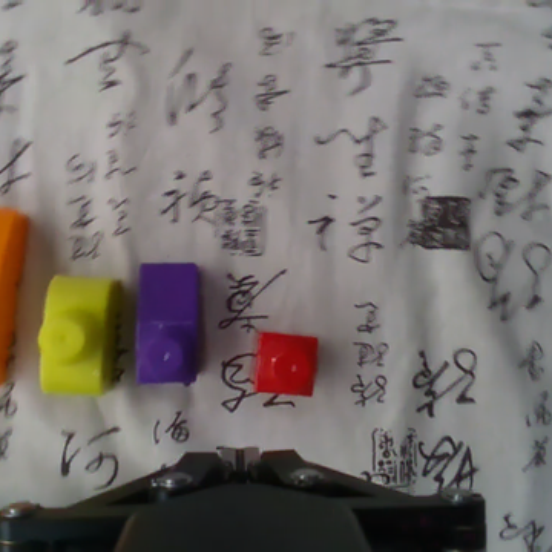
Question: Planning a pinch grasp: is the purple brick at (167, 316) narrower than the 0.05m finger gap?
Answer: yes

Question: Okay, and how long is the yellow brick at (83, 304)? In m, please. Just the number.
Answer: 0.059

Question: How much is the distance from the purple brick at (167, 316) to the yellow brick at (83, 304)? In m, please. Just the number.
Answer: 0.043

